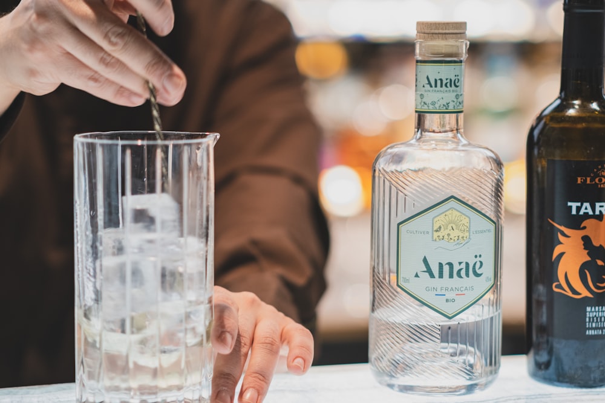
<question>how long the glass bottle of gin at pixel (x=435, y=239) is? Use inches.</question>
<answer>About 9.8 in, I think.</answer>
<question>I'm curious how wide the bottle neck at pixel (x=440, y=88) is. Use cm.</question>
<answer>Around 3.1 cm across.</answer>
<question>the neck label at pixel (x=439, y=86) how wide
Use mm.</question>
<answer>Probably around 31 mm.</answer>
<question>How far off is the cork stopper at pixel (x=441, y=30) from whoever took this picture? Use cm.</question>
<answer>Depth: 74.5 cm.</answer>
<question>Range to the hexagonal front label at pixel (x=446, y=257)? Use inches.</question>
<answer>Somewhere near 29.5 in.</answer>
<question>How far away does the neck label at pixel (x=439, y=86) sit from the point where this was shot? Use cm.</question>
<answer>The camera is 75.0 cm from the neck label at pixel (x=439, y=86).</answer>
